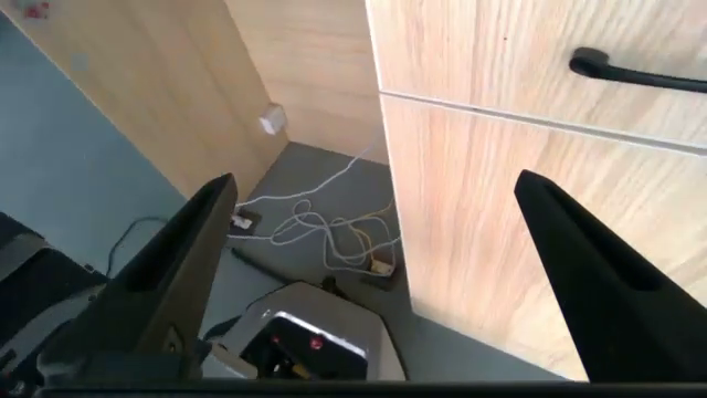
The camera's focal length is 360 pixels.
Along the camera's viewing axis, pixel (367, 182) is 1.332 metres out.
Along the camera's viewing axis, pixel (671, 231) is 0.375 metres out.
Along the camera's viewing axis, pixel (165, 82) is 0.975 metres out.
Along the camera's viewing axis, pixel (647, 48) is 0.243 metres out.
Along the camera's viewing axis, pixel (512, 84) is 0.307 metres out.
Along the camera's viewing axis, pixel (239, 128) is 1.264 metres out.
